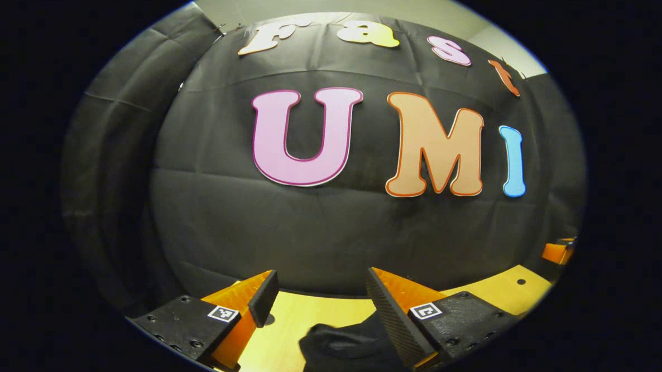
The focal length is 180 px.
Pixel (294, 269) and the wooden counter located at (293, 317) sit about 14.7 centimeters from each other.
The depth of the wooden counter located at (293, 317) is 27.8 centimeters.
Between pixel (369, 245) and pixel (210, 70), the one lying at greater depth is pixel (210, 70).
